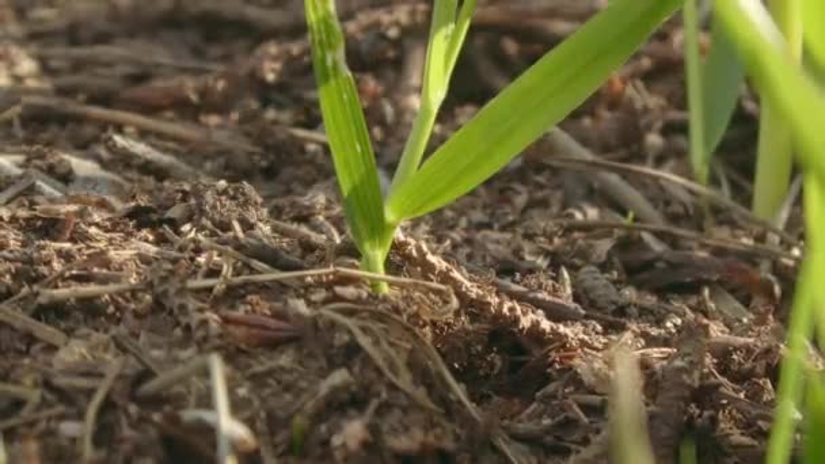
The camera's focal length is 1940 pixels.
Give me the range from the camera to the plant stem at (415,145). I need it in cm. 26.3
